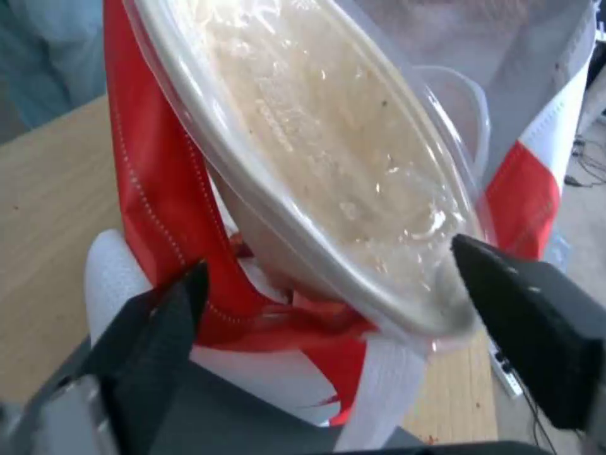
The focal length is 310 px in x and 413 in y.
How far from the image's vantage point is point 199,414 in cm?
25.3

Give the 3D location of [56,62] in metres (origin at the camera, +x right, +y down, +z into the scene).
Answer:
(-0.574, -0.298, 0.703)

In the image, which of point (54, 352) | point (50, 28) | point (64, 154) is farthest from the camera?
point (50, 28)

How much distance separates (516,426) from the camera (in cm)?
30.6

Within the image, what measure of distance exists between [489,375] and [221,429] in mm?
279

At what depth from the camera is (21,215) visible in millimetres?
319

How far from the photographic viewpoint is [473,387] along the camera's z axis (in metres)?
0.321

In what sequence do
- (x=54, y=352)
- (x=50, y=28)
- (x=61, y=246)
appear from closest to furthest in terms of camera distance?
(x=54, y=352), (x=61, y=246), (x=50, y=28)

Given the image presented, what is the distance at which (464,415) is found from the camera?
300 mm

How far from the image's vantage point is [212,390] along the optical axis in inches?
10.42

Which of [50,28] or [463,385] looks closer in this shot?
[463,385]

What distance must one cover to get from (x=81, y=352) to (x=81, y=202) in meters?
0.148

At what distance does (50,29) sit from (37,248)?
534mm

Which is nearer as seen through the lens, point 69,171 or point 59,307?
point 59,307

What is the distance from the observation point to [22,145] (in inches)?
14.65

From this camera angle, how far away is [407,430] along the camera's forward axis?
0.922ft

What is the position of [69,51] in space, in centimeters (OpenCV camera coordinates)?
(-52.1, -30.4, 67.4)

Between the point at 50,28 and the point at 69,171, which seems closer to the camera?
the point at 69,171

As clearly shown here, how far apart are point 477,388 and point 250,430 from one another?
234mm

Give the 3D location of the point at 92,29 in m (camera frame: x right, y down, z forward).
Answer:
(-0.457, -0.332, 0.655)

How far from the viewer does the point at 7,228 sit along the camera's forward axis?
12.12 inches

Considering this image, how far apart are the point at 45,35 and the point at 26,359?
25.30 inches

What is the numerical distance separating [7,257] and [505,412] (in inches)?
19.80
